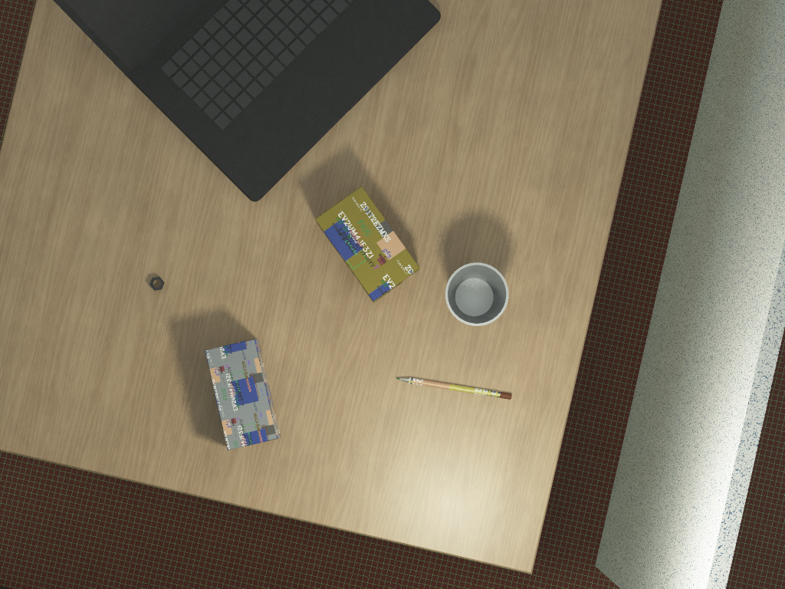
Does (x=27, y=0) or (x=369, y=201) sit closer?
(x=369, y=201)

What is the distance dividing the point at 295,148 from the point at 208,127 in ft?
0.369

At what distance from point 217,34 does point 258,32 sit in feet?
0.172

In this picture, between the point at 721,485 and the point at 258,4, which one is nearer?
the point at 721,485

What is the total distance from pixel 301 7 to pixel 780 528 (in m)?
1.206

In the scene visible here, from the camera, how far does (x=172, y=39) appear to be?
2834 millimetres

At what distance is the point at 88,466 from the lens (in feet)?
9.265

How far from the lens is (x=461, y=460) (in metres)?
2.824

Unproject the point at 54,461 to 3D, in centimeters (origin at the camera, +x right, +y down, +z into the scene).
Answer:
(-42.6, 21.0, 282.4)

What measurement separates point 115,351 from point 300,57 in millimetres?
439

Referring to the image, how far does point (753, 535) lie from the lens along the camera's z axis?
3476 millimetres

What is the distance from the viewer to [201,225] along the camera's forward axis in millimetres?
2836

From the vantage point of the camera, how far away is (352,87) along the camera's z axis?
111.47 inches

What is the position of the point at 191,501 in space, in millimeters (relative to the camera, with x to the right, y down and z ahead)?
(-312, 321, 3478)

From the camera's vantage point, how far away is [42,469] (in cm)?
348.0

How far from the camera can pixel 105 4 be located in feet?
8.923

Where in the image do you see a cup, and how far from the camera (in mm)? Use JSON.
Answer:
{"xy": [477, 294], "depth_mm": 2829}

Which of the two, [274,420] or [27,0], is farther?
[27,0]
